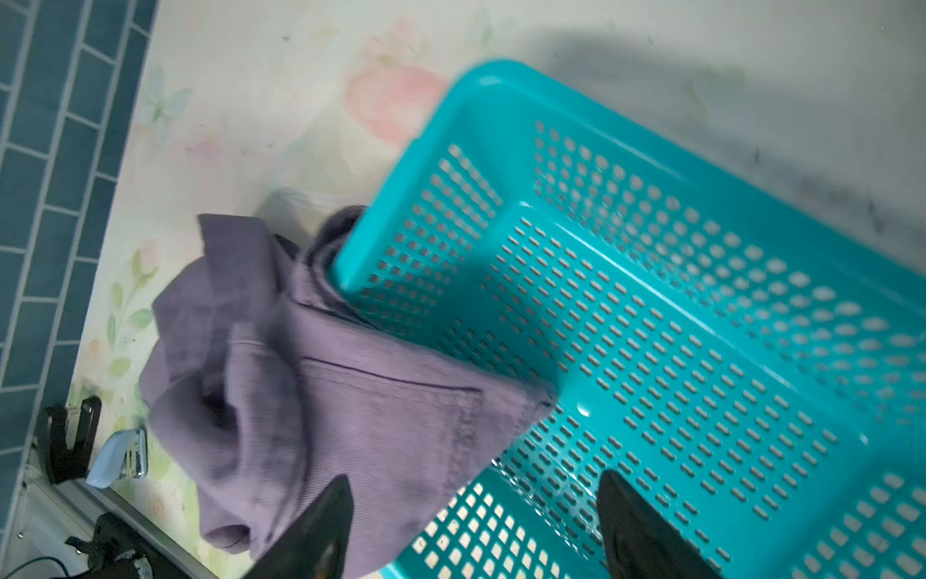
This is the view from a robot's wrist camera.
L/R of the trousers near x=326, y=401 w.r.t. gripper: left
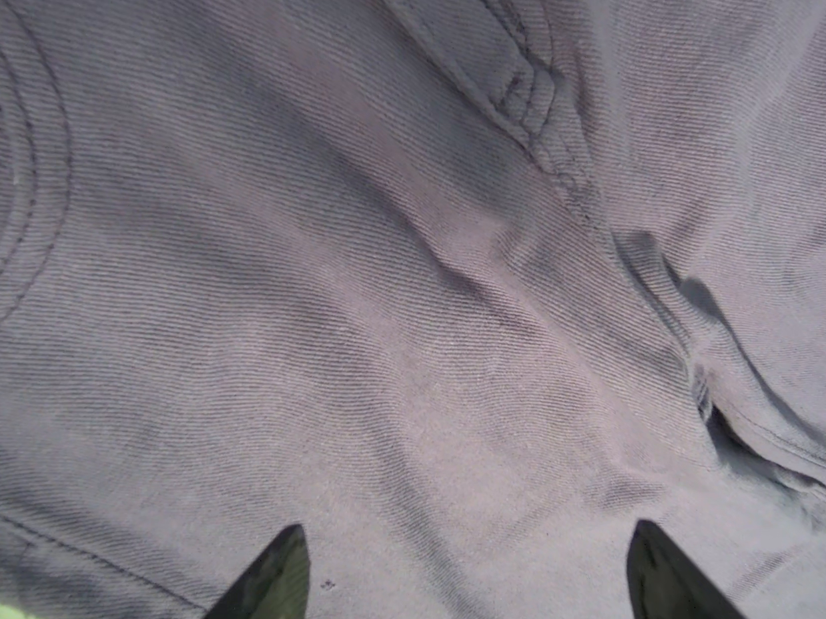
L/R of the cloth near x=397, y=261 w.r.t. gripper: left
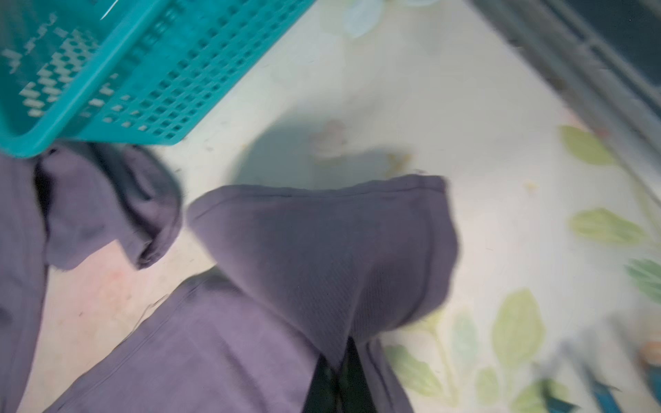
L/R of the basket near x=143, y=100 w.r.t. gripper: left
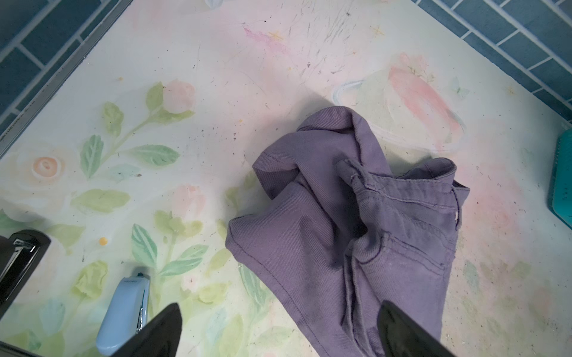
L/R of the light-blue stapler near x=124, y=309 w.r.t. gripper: left
